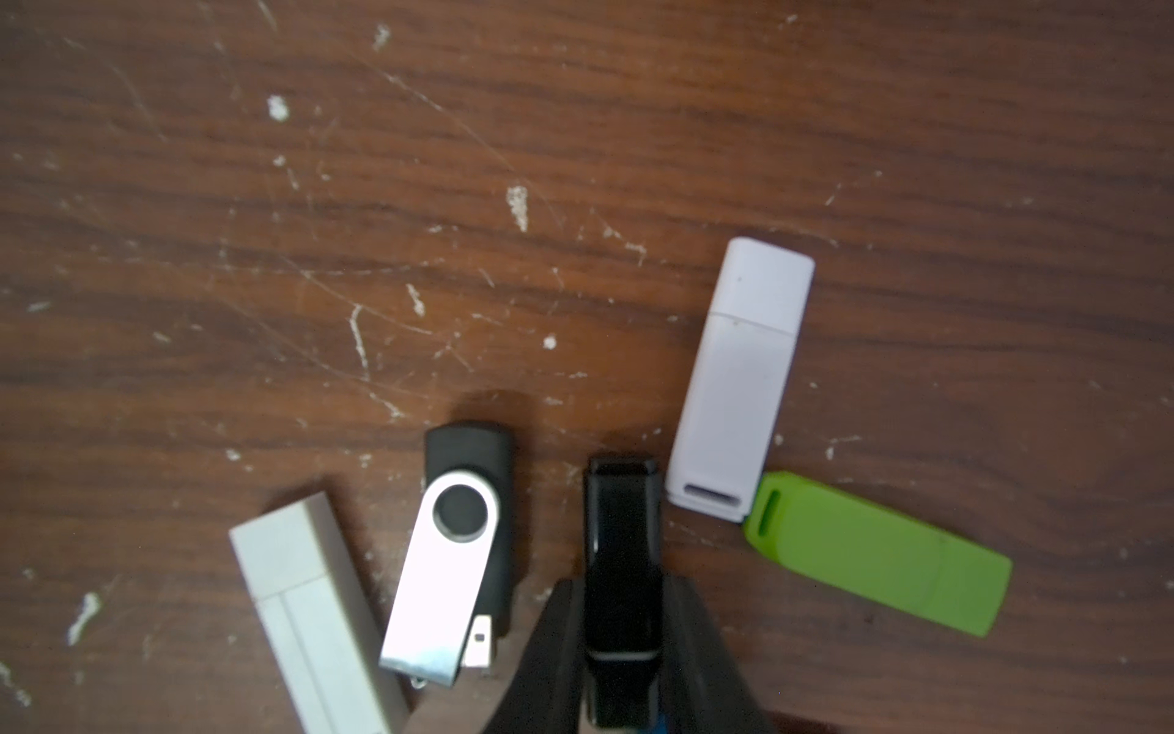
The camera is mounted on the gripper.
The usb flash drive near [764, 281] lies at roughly 9 cm from the camera.
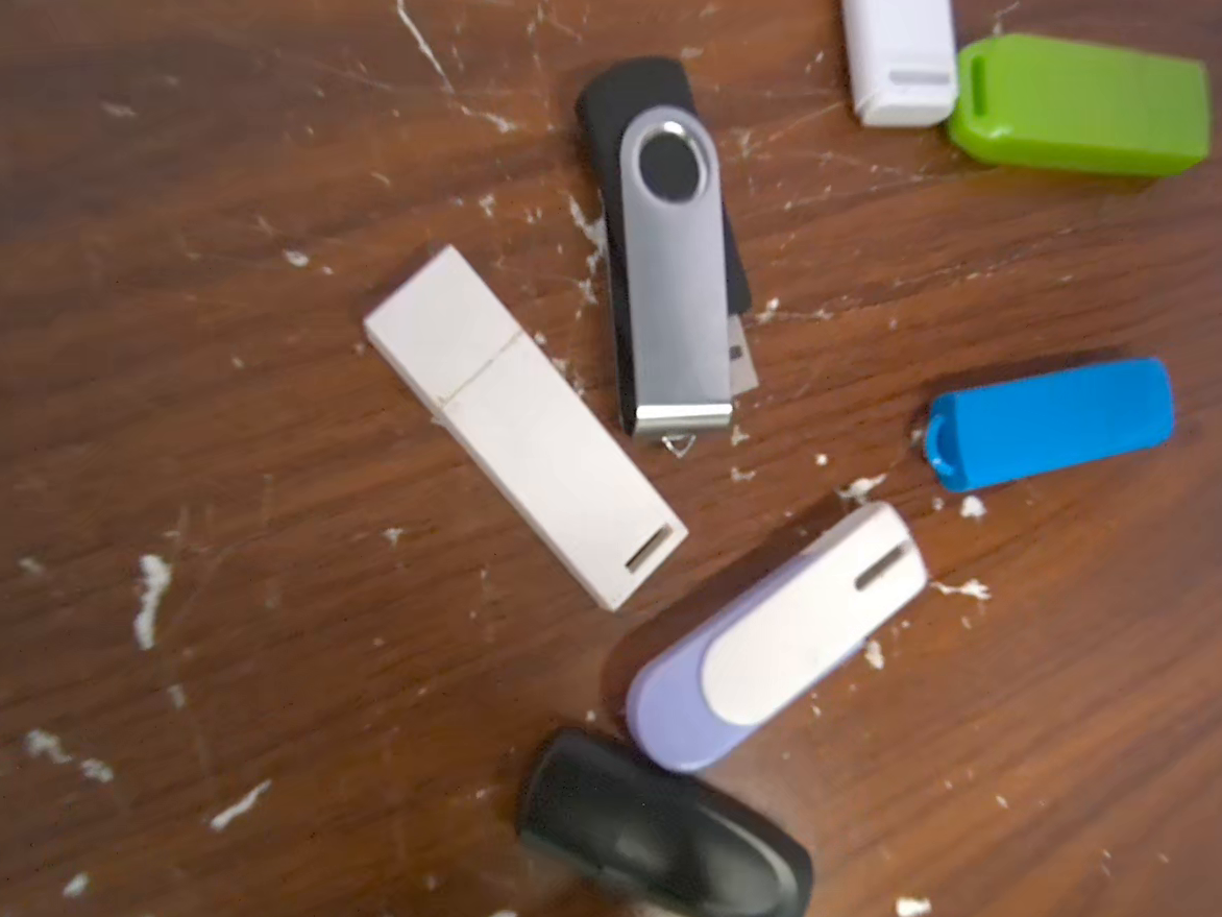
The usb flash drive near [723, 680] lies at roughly 12 cm from the camera.
